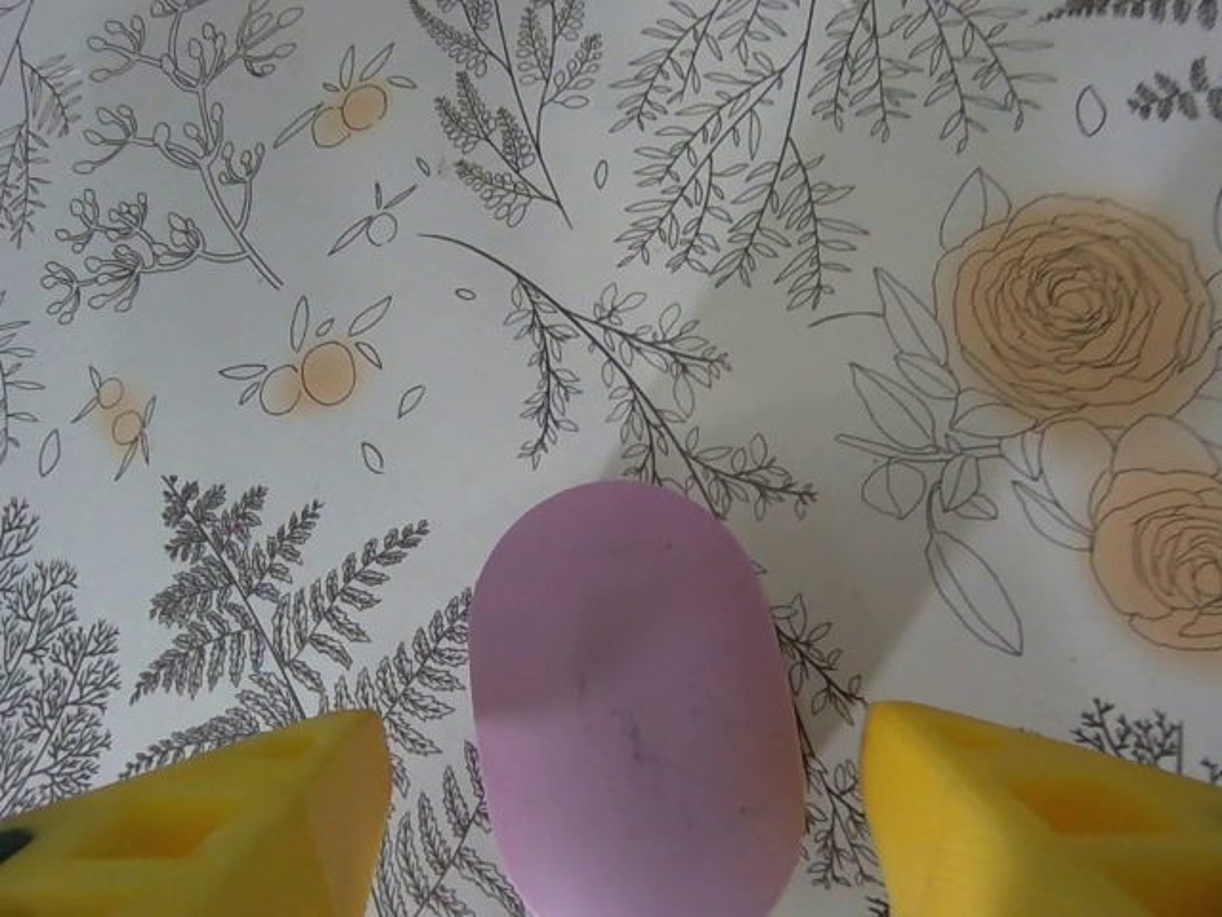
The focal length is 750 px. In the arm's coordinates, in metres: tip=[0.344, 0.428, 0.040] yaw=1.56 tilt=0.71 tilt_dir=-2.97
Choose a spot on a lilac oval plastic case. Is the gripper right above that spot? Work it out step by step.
Lilac oval plastic case: pixel (631, 709)
Where the gripper would land: (626, 742)
Gap right in the picture: about 0.001 m
Gap up in the picture: about 0.004 m
Picture right, in the arm's axes = (cos(yaw), sin(yaw)) = (cos(1.56), sin(1.56)) = (0.011, 1.000)
Picture up, in the arm's axes = (-sin(yaw), cos(yaw)) = (-1.000, 0.011)
Move = gap right * picture right + gap up * picture up = 0.001 * (0.011, 1.000) + 0.004 * (-1.000, 0.011) = (-0.004, 0.001) m
Target = tip + move = (0.344, 0.428) + (-0.004, 0.001) = (0.340, 0.429) m
Distance to move = sqrt((-0.004)^2 + 0.001^2) = 0.004 m
Lined up (within 0.02 m)? 0.004 < 0.02, so yes
